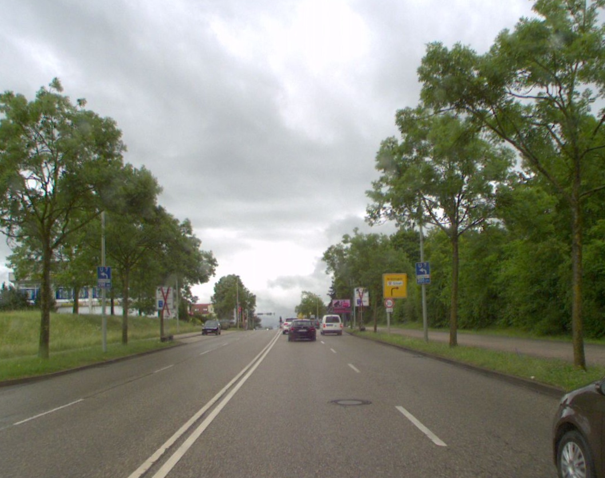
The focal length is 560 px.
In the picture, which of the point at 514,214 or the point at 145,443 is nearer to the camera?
the point at 145,443

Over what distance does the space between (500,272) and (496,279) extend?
56 cm

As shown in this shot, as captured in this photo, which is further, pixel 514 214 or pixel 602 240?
pixel 602 240

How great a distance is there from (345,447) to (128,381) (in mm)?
9764

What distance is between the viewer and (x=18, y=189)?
707 inches

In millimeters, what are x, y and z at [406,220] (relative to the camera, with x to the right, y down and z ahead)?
(3794, -566, 20623)

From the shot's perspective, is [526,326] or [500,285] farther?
[500,285]

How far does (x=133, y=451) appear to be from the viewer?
6.19m

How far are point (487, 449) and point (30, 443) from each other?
5.74 metres

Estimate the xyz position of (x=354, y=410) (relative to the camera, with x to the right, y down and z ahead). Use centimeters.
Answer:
(83, 273, 865)

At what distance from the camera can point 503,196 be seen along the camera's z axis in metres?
20.8

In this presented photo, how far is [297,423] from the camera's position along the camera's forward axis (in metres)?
7.65

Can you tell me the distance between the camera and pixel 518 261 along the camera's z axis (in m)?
32.5

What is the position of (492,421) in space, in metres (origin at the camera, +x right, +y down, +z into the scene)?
(2.72, 2.58, 7.69)

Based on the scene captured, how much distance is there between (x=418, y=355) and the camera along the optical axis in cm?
2059

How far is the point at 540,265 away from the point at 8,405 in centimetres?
2685

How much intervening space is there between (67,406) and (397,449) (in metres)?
7.04

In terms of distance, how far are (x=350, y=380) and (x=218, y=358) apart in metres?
9.70

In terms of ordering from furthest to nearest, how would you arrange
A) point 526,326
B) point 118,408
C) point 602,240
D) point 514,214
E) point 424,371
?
point 526,326 → point 602,240 → point 514,214 → point 424,371 → point 118,408

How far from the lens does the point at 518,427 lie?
7.19 metres

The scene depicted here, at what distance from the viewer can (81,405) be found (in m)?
10.4

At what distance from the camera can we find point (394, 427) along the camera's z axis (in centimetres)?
738

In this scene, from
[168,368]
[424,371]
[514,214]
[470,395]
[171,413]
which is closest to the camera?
[171,413]
